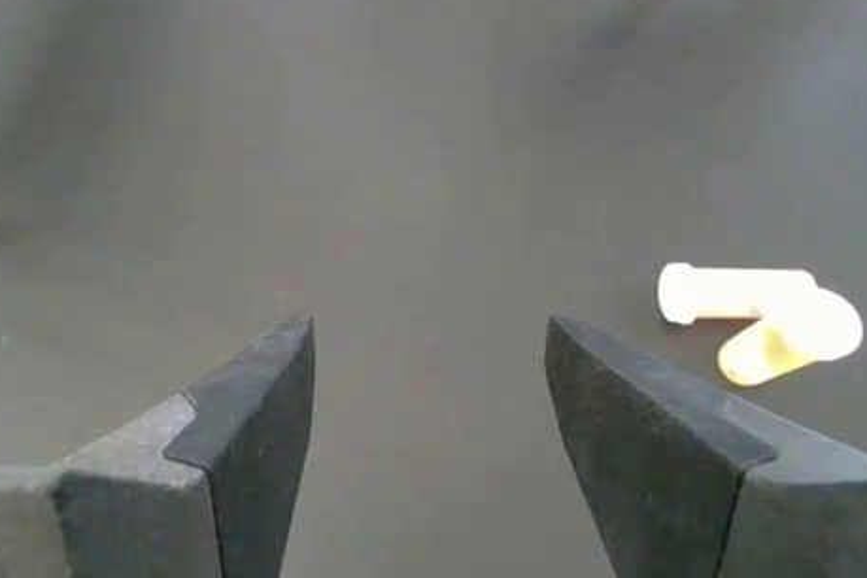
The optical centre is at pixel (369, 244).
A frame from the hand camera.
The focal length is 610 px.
Suppose the fingertips of the gripper sit at the origin. Along the camera axes, x right, y down, z forward, where is the yellow bottle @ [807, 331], in centimetres? Answer: 15.5, 1.4, 11.9
